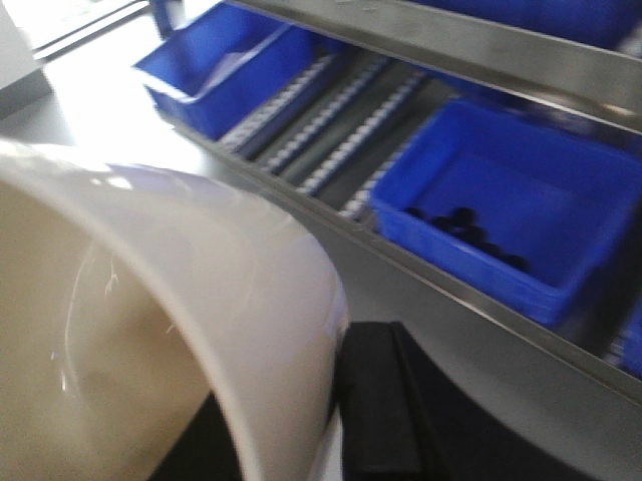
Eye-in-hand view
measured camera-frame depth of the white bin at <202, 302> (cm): 8.3
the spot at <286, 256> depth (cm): 11.5
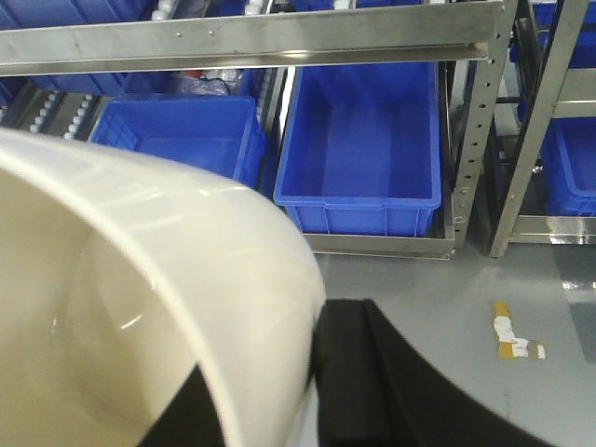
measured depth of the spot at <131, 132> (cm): 130.4
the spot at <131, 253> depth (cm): 7.6
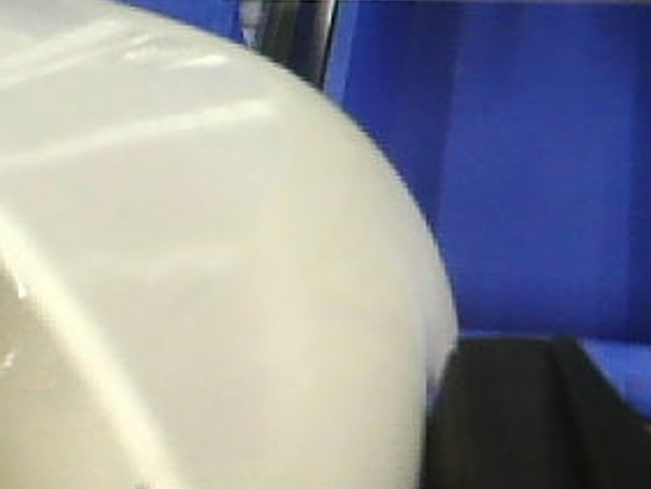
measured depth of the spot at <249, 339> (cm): 9.0
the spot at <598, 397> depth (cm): 10.2
